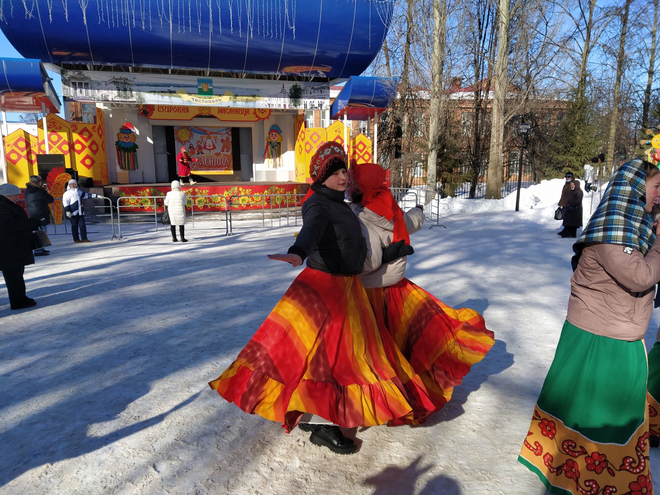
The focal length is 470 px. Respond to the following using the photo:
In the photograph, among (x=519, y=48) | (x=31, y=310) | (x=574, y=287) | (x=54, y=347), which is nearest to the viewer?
(x=574, y=287)

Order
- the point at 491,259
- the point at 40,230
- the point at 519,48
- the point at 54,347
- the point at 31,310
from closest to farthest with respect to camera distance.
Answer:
the point at 54,347
the point at 31,310
the point at 40,230
the point at 491,259
the point at 519,48

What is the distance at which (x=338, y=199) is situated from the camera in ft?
9.87

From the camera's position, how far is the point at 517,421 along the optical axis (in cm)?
325

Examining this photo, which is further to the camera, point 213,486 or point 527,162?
point 527,162

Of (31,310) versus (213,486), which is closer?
(213,486)

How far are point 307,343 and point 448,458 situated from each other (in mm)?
1115

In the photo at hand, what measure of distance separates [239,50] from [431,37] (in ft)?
22.2

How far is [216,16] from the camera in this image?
1498 cm

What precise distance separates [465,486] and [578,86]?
26576 mm

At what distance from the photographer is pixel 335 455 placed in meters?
2.90

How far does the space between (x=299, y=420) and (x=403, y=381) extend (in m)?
0.70

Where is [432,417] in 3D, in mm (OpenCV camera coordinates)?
(734, 1212, 3324)

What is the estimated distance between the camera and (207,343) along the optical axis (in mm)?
4742

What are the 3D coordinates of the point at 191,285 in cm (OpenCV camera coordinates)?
(-210, 58, 707)

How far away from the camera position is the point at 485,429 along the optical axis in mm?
3148

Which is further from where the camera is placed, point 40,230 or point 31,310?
point 40,230

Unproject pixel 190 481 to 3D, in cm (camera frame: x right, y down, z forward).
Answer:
(-79, 132, 263)

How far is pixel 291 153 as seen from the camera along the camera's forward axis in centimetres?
2188

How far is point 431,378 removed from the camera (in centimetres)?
327

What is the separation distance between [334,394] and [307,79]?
1743 centimetres

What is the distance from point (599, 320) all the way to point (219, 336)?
12.0 ft

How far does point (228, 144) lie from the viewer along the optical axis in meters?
21.7
